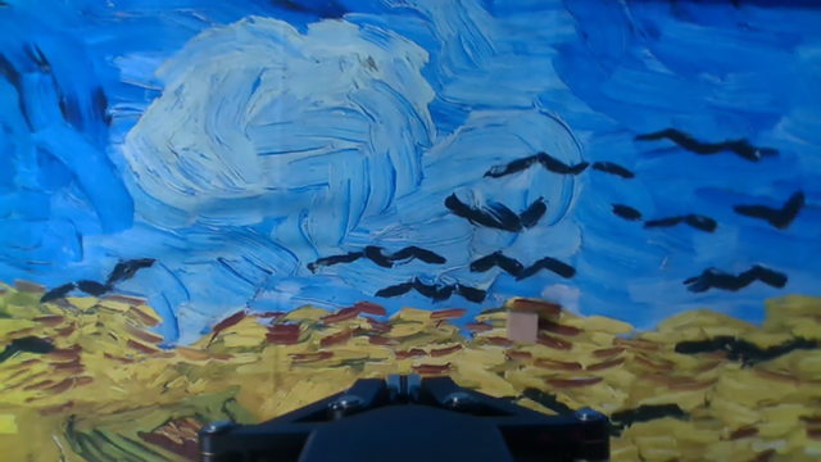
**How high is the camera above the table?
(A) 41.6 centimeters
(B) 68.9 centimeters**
A

